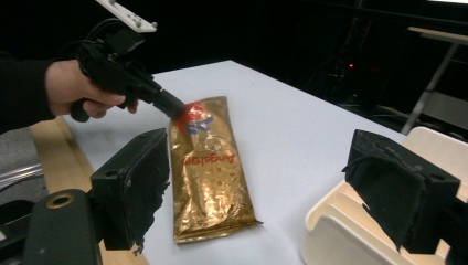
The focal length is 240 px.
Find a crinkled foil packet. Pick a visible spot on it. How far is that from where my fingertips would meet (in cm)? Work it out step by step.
Where the fingertips would meet: pixel (252, 150), depth ≈ 11.2 cm
Crinkled foil packet: pixel (213, 208), depth ≈ 26.1 cm
Ahead = object depth - fingertip depth = 26.1 - 11.2 = 14.9 cm
Right of the fingertips ≈ -3.0 cm
Down from the fingertips ≈ 7.4 cm
Distance = √(ahead² + right² + down²) = √(14.9² + (-3.0)² + 7.4²) = 16.9 cm
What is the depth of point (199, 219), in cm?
25.0
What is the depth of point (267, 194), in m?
0.314
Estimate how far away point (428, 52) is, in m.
1.671
